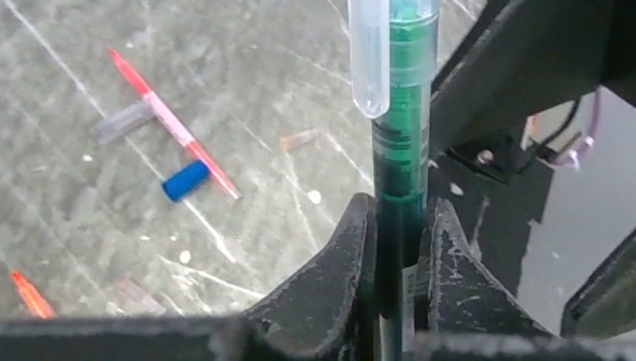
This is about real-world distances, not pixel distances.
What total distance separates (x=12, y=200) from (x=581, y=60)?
14.65 inches

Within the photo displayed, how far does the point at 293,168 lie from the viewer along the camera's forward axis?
511 mm

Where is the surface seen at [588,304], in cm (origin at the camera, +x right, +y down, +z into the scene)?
(5.6, 2.6, 12.6)

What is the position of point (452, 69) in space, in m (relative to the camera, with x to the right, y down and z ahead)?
(0.038, -0.032, 0.177)

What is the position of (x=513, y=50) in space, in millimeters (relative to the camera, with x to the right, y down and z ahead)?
(58, -38, 179)

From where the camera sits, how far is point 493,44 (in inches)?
6.88

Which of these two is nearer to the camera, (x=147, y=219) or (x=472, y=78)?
(x=472, y=78)

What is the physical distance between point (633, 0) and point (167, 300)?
0.352 meters

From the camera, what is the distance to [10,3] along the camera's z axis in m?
0.494

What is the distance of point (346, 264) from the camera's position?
0.331 feet

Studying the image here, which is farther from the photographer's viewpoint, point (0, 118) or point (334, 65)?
point (334, 65)

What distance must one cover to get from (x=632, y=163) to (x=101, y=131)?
51.2 centimetres

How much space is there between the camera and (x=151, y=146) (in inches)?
18.99

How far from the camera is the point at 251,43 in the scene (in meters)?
0.547

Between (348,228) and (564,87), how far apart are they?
117 millimetres

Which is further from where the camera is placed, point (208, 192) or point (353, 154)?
point (353, 154)

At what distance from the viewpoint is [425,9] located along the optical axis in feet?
0.287

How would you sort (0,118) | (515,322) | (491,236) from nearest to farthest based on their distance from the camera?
(515,322)
(0,118)
(491,236)

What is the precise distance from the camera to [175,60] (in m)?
0.517

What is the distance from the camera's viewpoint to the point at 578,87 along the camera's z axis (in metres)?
0.202

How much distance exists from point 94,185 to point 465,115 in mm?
333

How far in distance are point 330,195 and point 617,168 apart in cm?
32.5

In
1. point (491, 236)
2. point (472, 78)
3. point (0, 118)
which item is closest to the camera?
point (472, 78)
